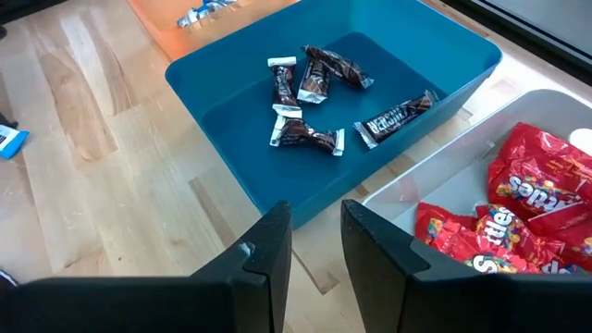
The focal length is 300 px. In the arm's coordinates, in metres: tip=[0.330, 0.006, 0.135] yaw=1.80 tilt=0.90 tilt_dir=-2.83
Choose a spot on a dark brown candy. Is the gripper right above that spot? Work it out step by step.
Dark brown candy: at (339, 65)
Spot straight below the gripper: (327, 285)
Offset right in the picture ≈ 0.024 m
Offset up in the picture ≈ 0.214 m
Picture right, in the arm's axes = (cos(yaw), sin(yaw)) = (cos(1.80), sin(1.80)) = (-0.227, 0.974)
Picture up, in the arm's axes = (-sin(yaw), cos(yaw)) = (-0.974, -0.227)
Move = offset right * picture right + offset up * picture up = 0.024 * (-0.227, 0.974) + 0.214 * (-0.974, -0.227) = (-0.214, -0.025) m
Target = tip + move = (0.330, 0.006) + (-0.214, -0.025) = (0.116, -0.019) m
Distance to move = sqrt((-0.214)^2 + (-0.025)^2) = 0.215 m
Lined up (within 0.02 m)? 0.215 >= 0.02, so no
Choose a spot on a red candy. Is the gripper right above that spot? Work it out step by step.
Red candy: at (539, 169)
Spot straight below the gripper: (327, 285)
Offset right in the picture ≈ 0.169 m
Offset up in the picture ≈ 0.076 m
Picture right, in the arm's axes = (cos(yaw), sin(yaw)) = (cos(1.80), sin(1.80)) = (-0.227, 0.974)
Picture up, in the arm's axes = (-sin(yaw), cos(yaw)) = (-0.974, -0.227)
Move = offset right * picture right + offset up * picture up = 0.169 * (-0.227, 0.974) + 0.076 * (-0.974, -0.227) = (-0.112, 0.147) m
Target = tip + move = (0.330, 0.006) + (-0.112, 0.147) = (0.218, 0.153) m
Distance to move = sqrt((-0.112)^2 + 0.147^2) = 0.185 m
Lined up (within 0.02 m)? 0.185 >= 0.02, so no
